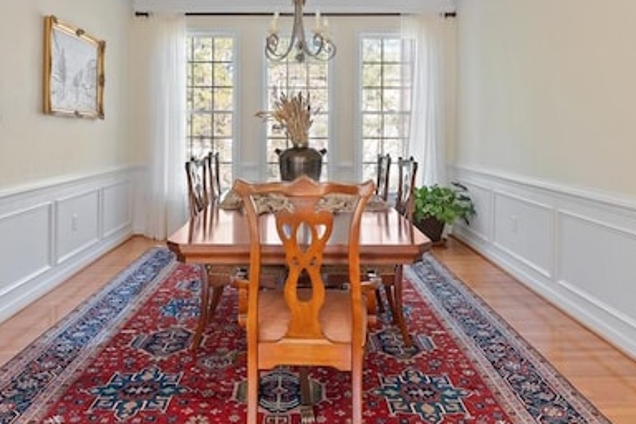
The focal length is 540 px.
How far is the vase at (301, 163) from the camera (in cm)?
345.5
